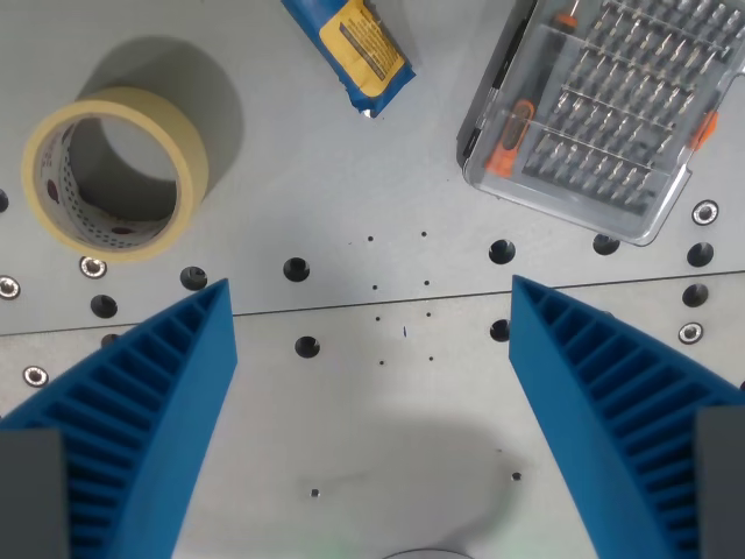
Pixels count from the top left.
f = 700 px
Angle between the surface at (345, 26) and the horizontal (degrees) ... 5
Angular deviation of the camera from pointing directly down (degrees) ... 24
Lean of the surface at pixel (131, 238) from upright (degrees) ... 1
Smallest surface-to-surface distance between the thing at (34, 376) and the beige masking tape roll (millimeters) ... 132
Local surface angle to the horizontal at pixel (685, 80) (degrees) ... 2
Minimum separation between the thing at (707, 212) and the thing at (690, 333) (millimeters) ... 74
